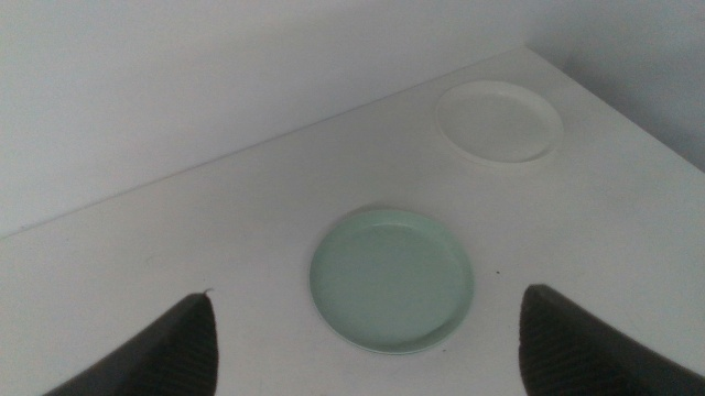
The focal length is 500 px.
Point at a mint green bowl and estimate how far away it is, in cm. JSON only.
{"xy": [390, 276], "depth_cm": 58.6}
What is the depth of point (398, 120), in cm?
78.1
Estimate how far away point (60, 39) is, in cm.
49.7
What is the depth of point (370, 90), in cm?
78.4
